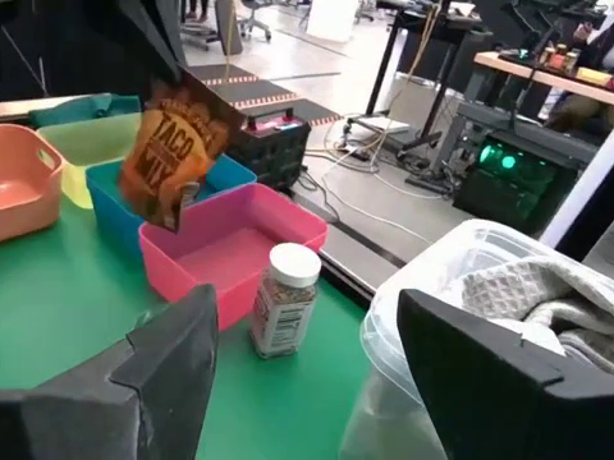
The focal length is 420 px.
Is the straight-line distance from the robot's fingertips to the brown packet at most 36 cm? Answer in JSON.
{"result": true}
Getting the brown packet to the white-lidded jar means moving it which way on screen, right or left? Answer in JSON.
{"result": "right"}
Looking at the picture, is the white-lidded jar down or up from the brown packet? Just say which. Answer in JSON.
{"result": "down"}
